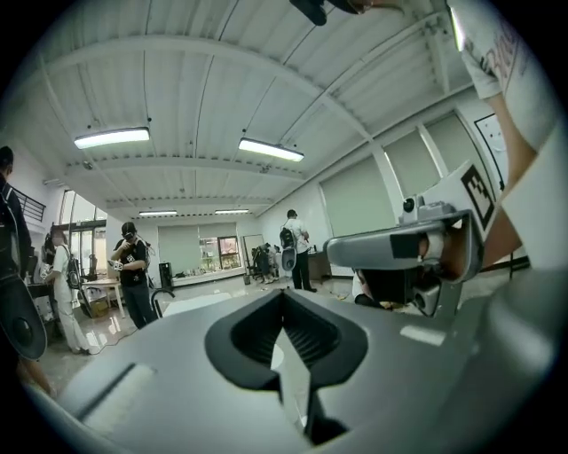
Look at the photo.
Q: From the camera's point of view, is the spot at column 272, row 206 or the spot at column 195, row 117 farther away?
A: spot at column 272, row 206
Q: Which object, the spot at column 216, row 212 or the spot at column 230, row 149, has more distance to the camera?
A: spot at column 216, row 212
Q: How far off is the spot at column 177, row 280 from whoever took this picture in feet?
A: 12.7
